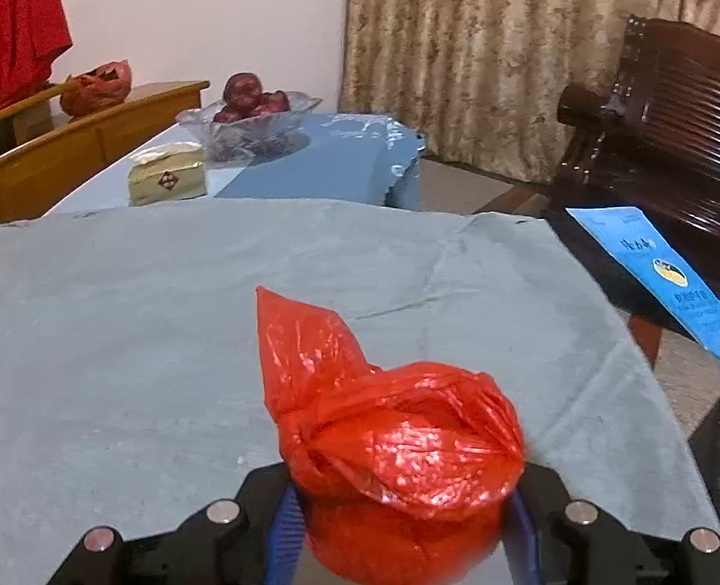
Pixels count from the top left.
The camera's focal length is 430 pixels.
How much extra distance from the camera does the point at [530, 63] have compared with the bench seen at [83, 357]?
That's about 144.2 cm.

Locate a glossy red-orange plastic bag and estimate the distance from the camera (centimeters).
[400, 470], 7.9 cm

